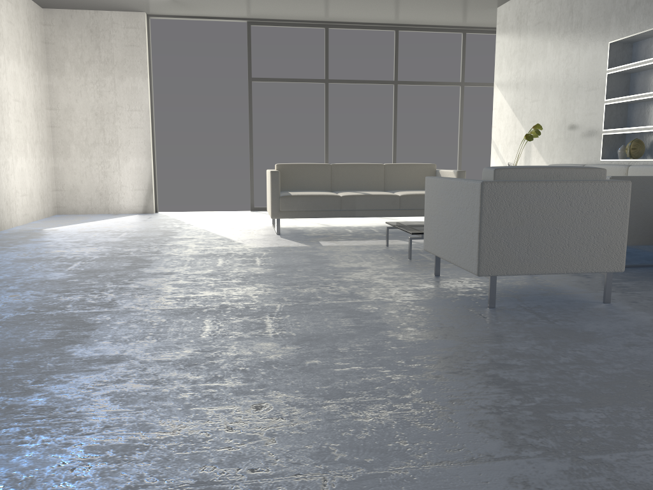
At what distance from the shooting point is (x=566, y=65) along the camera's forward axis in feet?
17.7

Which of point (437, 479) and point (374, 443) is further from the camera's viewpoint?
point (374, 443)

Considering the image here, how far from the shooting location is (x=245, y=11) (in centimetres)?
698

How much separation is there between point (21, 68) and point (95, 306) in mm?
4653

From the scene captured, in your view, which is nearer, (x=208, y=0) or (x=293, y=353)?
(x=293, y=353)

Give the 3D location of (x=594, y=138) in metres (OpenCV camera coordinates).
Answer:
(2.36, -0.94, 4.98)

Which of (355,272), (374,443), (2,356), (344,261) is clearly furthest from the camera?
(344,261)

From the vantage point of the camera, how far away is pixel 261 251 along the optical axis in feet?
14.2

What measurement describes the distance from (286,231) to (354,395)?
3.94m

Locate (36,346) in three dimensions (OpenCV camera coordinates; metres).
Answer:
(-1.08, 0.38, 2.11)

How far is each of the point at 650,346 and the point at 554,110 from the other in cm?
402

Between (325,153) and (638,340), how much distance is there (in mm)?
5928

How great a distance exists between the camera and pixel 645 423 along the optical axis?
4.90 ft

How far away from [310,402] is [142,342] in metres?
0.84

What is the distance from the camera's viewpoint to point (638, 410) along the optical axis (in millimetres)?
1571

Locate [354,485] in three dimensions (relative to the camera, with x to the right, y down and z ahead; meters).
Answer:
(0.06, 0.51, 1.21)

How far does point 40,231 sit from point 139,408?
453 cm

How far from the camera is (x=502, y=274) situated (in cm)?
262

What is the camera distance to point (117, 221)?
6459 millimetres

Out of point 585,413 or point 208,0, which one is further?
point 208,0

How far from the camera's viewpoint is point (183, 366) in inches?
74.9

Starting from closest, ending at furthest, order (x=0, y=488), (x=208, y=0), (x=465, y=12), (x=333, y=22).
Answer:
(x=0, y=488)
(x=208, y=0)
(x=465, y=12)
(x=333, y=22)

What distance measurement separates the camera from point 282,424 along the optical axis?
4.87 feet
